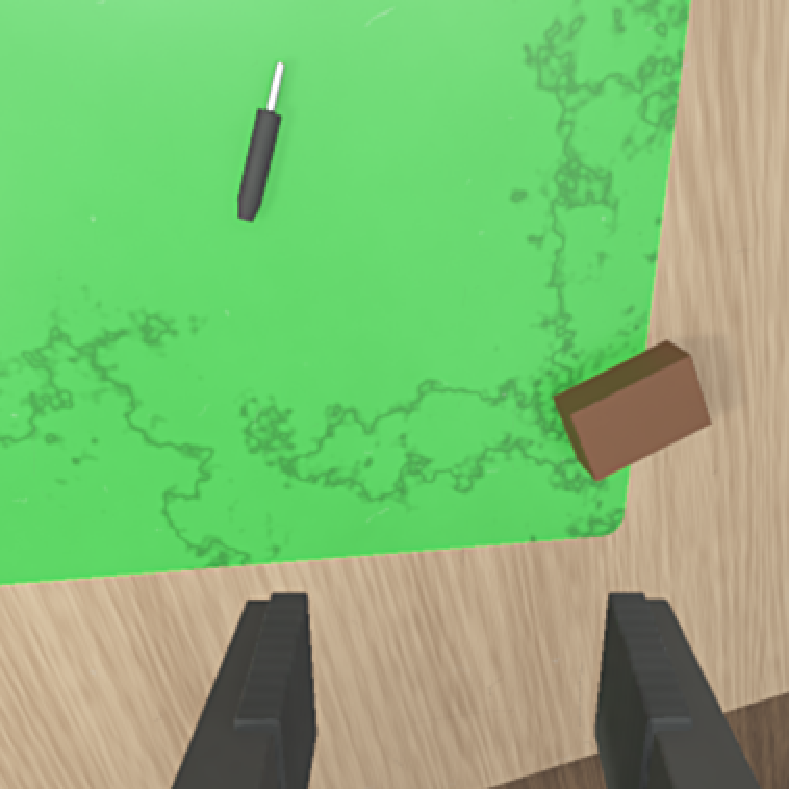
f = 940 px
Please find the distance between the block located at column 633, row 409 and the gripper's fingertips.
0.305 m
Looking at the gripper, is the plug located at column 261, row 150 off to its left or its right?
left
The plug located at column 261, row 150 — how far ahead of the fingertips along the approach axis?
0.268 m
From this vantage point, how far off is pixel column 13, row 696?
0.447 m
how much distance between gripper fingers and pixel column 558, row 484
0.330 m
